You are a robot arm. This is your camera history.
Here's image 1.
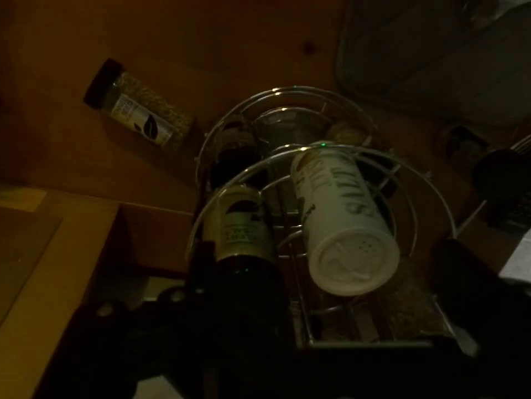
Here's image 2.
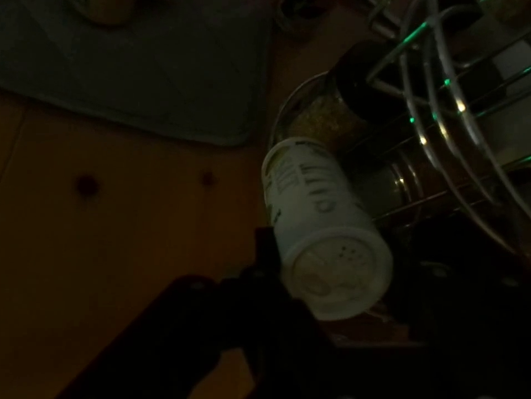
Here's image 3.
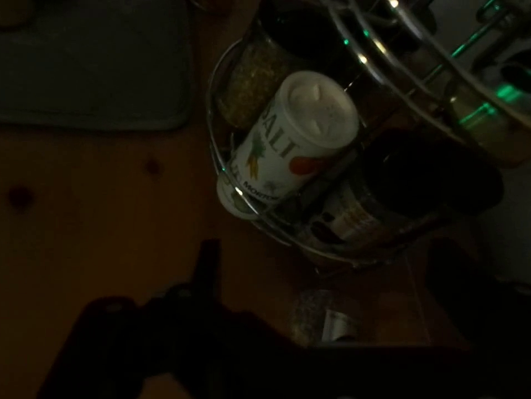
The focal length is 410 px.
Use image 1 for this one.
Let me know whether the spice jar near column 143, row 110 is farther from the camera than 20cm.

Yes

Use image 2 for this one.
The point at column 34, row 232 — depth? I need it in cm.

22.0

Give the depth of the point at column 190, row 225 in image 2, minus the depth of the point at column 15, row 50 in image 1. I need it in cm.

-8.8

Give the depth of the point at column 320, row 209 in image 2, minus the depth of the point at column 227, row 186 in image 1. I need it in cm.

-8.7

